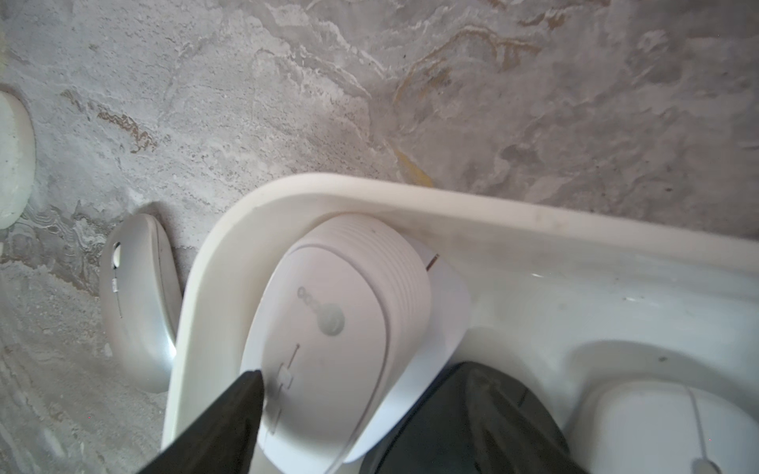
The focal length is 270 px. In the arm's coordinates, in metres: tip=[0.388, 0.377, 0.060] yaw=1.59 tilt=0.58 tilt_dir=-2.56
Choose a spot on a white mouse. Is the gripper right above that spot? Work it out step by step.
White mouse: at (336, 328)
Spot straight below the gripper: (365, 384)
Error right in the picture ≈ -0.006 m
Error up in the picture ≈ 0.022 m
Picture right, in the arm's axes = (cos(yaw), sin(yaw)) = (cos(1.59), sin(1.59)) = (-0.019, 1.000)
Picture up, in the arm's axes = (-sin(yaw), cos(yaw)) = (-1.000, -0.019)
Move = error right × picture right + error up × picture up = -0.006 × (-0.019, 1.000) + 0.022 × (-1.000, -0.019) = (-0.022, -0.006) m
Goal = tip + move = (0.388, 0.377) + (-0.022, -0.006) = (0.366, 0.371) m
Length of the move = √((-0.022)² + (-0.006)²) = 0.023 m
Lined up (within 0.02 m)? 0.023 ≥ 0.02, so no
